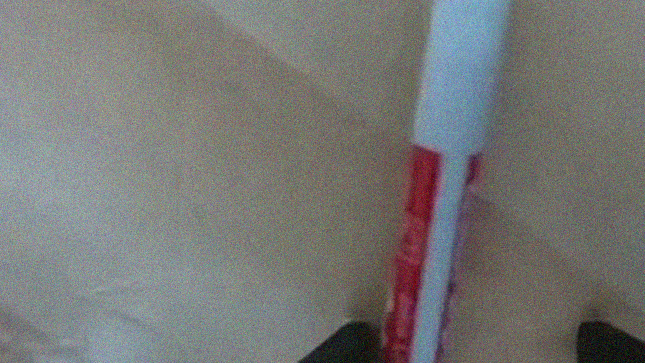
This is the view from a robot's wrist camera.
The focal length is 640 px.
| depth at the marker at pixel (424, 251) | 88 millimetres |
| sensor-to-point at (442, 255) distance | 87 millimetres |
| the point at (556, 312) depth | 93 millimetres |
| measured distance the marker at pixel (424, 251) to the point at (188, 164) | 36 millimetres |
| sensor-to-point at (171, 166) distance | 97 millimetres |
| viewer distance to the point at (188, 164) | 96 millimetres |
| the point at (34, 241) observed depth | 106 millimetres |
